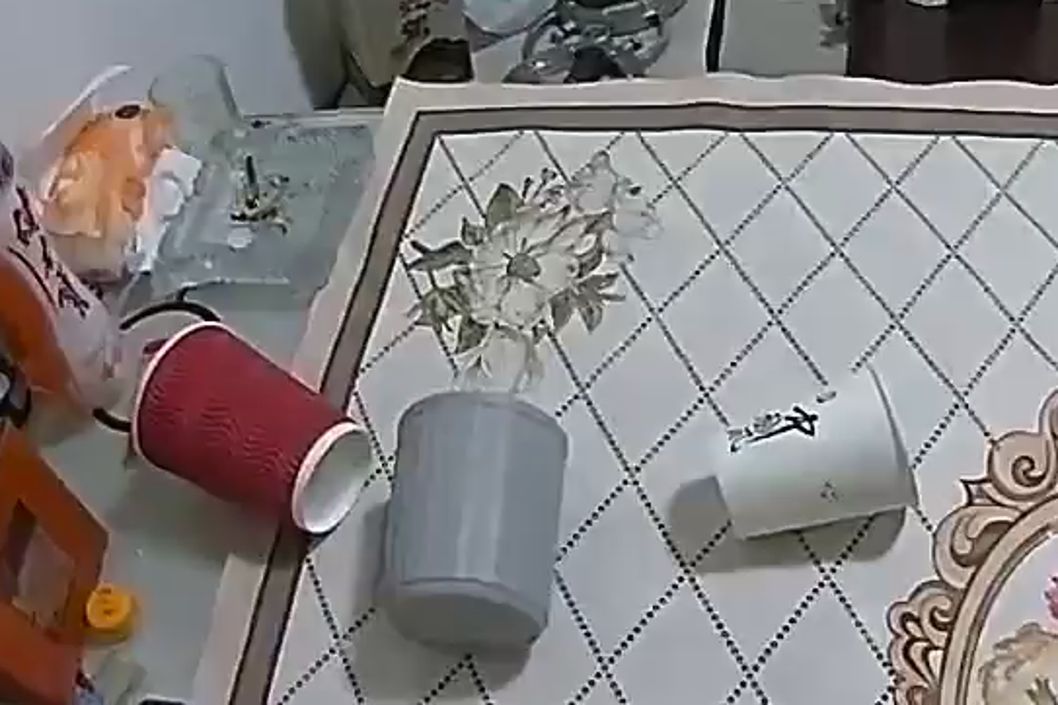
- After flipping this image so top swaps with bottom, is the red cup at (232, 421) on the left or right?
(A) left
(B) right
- A
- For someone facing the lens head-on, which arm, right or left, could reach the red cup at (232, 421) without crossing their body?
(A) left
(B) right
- B
